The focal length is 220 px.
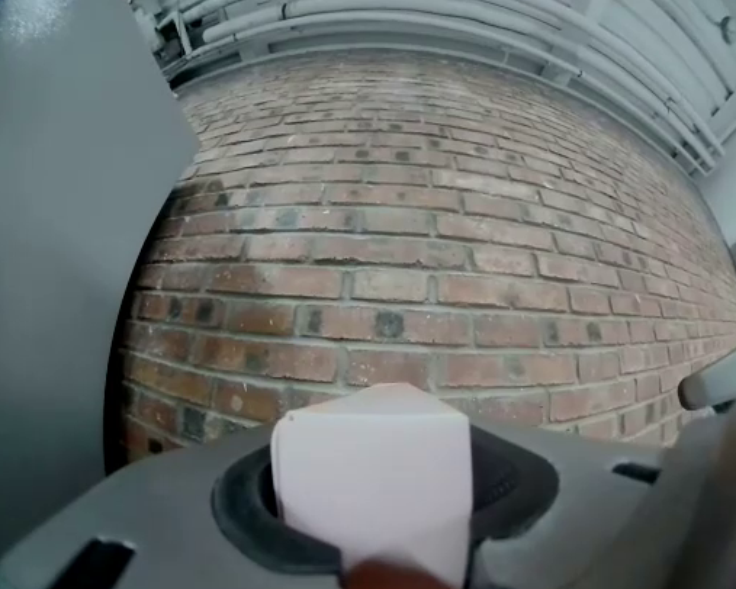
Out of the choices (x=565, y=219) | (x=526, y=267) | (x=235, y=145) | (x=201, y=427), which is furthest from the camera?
(x=235, y=145)

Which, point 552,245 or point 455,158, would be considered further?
point 455,158

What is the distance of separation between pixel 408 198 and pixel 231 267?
0.322 meters

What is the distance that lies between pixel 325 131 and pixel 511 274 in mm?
503

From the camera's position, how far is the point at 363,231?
1.128ft

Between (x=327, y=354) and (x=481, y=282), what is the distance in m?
0.246

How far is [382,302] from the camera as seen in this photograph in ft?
0.989

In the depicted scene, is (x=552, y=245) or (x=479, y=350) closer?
(x=479, y=350)

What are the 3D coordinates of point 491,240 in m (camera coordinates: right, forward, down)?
(0.205, 0.331, -0.093)

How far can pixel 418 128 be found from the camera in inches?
17.56

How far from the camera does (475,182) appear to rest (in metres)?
0.379

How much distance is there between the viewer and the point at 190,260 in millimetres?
344

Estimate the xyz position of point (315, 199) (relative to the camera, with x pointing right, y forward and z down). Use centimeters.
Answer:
(-9.4, 37.2, -16.9)

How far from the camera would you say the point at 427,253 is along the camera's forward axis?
32.5 centimetres

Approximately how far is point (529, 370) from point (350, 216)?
0.364m

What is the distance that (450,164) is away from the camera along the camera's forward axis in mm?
397

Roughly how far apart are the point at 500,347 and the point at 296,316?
289mm

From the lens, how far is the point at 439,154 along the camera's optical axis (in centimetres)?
40.9

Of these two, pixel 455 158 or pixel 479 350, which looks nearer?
pixel 479 350

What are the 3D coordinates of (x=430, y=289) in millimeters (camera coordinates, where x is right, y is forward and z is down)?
(89, 305, -8)

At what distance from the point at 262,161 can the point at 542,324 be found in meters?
0.622

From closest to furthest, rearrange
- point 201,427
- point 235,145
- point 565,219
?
point 201,427 < point 565,219 < point 235,145

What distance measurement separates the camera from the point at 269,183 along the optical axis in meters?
0.396
